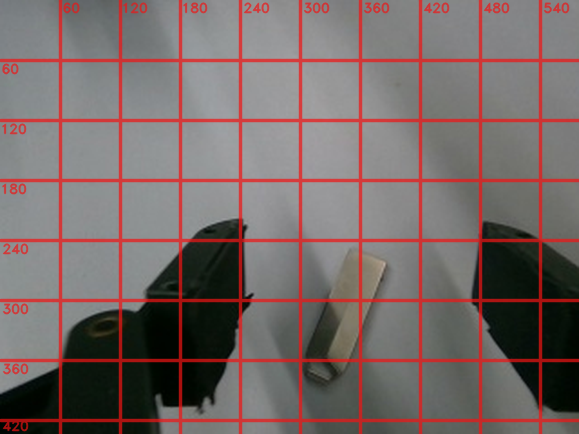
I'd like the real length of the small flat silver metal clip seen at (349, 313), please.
3.9 centimeters
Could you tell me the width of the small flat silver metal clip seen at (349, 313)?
1.1 centimeters
